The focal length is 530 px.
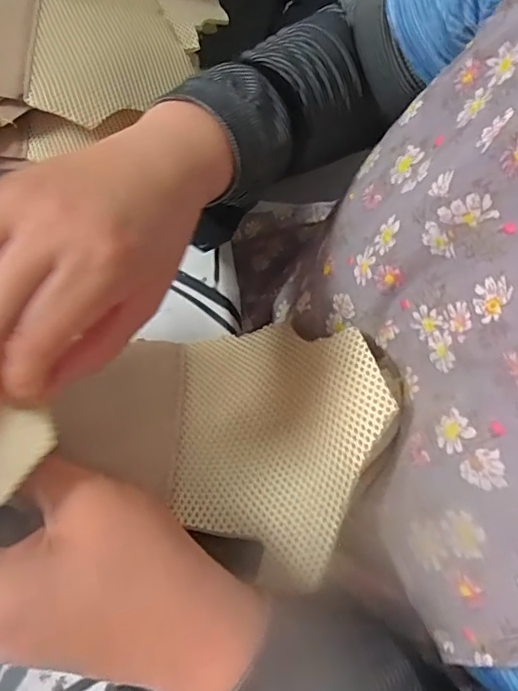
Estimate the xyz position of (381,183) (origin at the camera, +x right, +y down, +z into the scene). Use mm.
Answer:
(66, -91, 286)

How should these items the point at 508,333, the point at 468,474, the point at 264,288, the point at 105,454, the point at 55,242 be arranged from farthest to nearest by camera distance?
1. the point at 264,288
2. the point at 105,454
3. the point at 468,474
4. the point at 508,333
5. the point at 55,242

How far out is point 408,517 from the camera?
0.898ft

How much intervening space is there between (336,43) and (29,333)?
275 mm

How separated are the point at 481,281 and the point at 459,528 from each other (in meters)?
0.103

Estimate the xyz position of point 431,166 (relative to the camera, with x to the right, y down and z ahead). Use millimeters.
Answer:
(80, -86, 246)

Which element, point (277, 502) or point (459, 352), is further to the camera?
point (277, 502)

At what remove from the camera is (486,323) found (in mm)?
230

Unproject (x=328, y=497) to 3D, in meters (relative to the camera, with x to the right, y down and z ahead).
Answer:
(0.031, 0.070, 0.284)

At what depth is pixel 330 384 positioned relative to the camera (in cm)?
29.7

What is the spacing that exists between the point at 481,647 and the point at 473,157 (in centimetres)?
19.3

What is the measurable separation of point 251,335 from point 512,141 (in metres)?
0.192

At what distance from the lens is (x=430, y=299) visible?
0.861ft

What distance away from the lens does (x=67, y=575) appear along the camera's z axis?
20.8cm

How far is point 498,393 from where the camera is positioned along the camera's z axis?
235 mm

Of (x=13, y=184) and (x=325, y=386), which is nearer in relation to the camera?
(x=13, y=184)

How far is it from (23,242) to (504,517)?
20.9cm

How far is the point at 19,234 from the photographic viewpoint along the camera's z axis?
180 mm

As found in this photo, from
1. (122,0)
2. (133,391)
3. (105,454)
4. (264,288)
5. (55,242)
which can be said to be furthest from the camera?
(264,288)

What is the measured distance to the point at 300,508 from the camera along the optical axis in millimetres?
290

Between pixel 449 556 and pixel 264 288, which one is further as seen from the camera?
pixel 264 288

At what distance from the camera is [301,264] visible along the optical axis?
14.72 inches

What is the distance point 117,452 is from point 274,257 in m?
0.321
